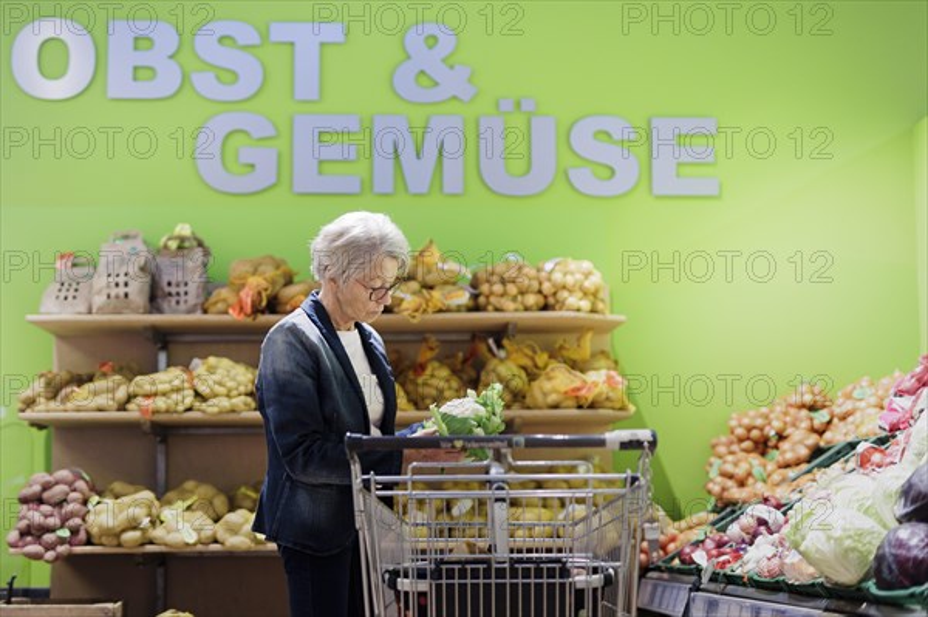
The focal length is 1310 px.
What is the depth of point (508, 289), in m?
6.324
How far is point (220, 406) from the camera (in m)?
6.176
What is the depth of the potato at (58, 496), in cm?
614.8
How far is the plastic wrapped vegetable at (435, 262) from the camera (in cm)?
635.5
